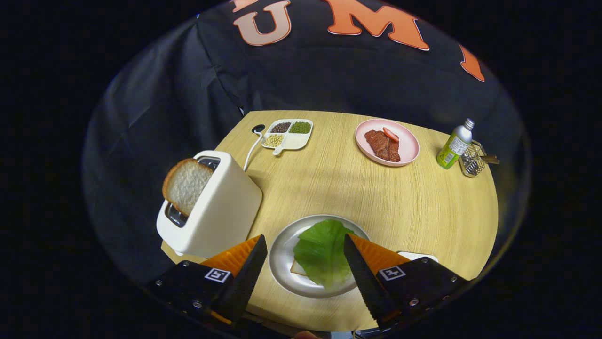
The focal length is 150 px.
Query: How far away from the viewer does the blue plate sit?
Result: no blue plate visible
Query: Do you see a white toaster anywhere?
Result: yes
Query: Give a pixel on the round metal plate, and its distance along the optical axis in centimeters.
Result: (282, 256), 26.5cm
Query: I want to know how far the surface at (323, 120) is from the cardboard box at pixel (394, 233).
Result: not found
